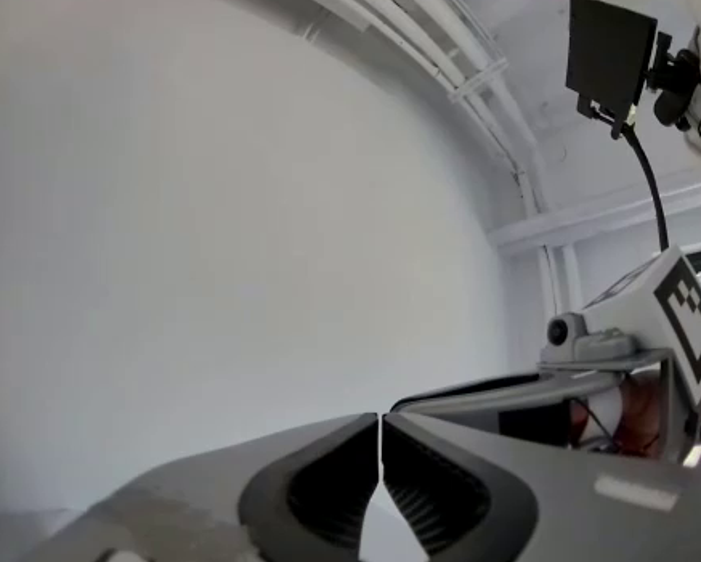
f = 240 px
**Question:** Give me the depth of pixel (480,241).
**Answer:** Depth: 1.64 m.

**Question:** From where the camera sits, does pixel (453,304) lie nearer than pixel (533,293)? Return a boolean.
**Answer:** True

**Question:** depth from camera for pixel (443,69)
**Answer:** Depth: 1.19 m.

